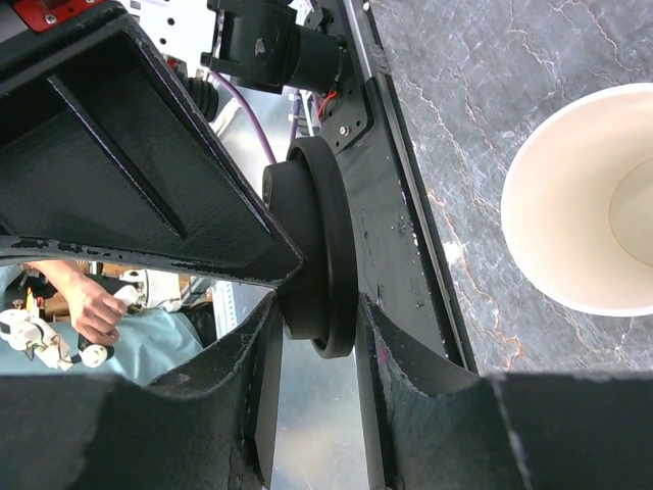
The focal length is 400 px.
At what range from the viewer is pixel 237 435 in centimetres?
6.2

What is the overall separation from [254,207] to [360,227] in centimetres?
31.4

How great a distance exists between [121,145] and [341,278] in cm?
7.2

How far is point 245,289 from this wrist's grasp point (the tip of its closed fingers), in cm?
57.3

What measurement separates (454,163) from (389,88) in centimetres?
11.8

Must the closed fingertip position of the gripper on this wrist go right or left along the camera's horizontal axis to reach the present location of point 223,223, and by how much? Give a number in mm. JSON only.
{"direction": "left", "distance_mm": 27}

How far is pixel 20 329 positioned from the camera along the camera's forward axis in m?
0.633

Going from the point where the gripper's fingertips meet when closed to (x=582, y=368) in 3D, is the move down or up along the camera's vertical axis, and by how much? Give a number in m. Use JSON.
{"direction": "down", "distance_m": 0.055}

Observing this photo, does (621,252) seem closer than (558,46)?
Yes

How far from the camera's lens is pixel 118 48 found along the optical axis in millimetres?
97

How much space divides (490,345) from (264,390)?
0.258 m

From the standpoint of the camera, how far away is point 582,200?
215 millimetres

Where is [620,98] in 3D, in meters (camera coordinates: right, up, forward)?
(0.113, 0.056, 0.151)

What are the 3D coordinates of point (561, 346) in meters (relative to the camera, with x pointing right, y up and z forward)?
(0.153, -0.065, 0.256)

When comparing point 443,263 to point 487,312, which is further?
point 443,263

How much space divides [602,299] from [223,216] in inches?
5.96

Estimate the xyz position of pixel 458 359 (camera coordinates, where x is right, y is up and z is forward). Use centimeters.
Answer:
(11.0, -9.4, 32.8)

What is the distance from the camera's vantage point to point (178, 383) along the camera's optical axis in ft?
0.229

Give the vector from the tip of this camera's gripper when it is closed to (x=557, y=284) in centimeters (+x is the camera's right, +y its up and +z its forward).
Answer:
(10.3, 0.4, 2.3)

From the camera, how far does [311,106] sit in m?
0.515

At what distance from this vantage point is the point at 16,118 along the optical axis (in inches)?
3.73

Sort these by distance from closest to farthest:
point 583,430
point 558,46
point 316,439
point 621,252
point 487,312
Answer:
1. point 583,430
2. point 621,252
3. point 558,46
4. point 487,312
5. point 316,439

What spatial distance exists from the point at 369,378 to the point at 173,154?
0.257 ft

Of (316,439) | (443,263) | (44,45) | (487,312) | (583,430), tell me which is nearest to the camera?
(583,430)

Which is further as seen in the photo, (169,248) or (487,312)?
(487,312)

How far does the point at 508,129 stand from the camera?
0.937ft

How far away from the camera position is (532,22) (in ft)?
0.888
